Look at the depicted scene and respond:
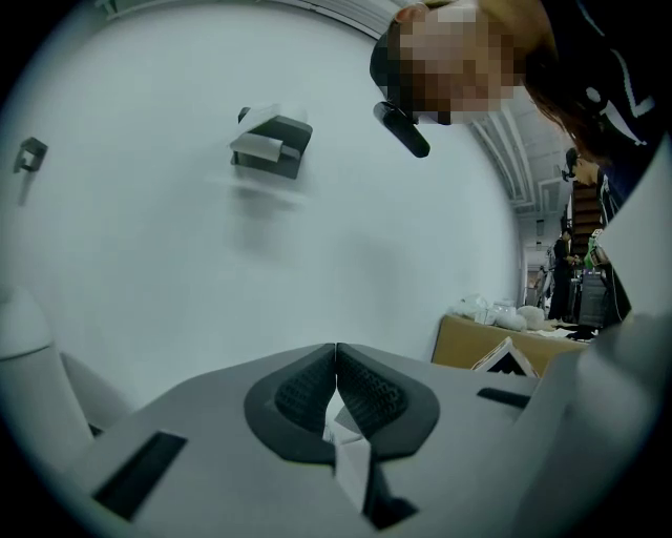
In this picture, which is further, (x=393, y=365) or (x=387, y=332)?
(x=387, y=332)

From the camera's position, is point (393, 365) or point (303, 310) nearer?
point (393, 365)

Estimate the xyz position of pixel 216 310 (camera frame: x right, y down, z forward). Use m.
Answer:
(-0.284, 0.101, 0.317)

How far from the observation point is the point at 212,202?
306mm

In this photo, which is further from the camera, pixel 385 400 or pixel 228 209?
pixel 228 209

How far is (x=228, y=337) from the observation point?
0.328 metres

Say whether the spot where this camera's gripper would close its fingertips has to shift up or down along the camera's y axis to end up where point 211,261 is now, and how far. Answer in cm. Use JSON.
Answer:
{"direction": "up", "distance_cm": 6.9}

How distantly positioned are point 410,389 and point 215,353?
1.482 feet

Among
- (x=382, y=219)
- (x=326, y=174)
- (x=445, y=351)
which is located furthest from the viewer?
(x=445, y=351)

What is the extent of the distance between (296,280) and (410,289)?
1.358ft

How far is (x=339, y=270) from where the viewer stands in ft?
1.448

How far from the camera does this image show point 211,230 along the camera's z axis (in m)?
0.310

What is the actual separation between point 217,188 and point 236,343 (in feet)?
1.258

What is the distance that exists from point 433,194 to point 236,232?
2.512 feet

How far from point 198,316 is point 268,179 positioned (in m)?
0.379

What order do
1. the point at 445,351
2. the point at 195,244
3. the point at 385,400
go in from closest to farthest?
the point at 385,400 → the point at 195,244 → the point at 445,351

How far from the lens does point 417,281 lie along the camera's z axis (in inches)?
22.61

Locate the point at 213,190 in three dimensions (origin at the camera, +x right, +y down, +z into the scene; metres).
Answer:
(-0.297, -0.187, 0.304)

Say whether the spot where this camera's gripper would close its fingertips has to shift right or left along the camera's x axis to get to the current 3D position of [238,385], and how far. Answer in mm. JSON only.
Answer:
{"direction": "left", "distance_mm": 51}

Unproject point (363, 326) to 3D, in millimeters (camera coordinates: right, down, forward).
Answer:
(86, 185, 483)

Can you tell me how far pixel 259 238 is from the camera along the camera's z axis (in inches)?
14.04

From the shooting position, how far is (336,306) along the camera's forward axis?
44.1 cm

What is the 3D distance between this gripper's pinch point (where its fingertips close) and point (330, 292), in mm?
324

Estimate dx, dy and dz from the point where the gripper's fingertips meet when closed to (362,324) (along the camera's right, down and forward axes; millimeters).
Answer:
(74, 124, 371)

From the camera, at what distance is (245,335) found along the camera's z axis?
13.59 inches

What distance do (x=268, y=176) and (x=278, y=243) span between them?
0.180 metres

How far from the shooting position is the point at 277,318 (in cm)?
37.8
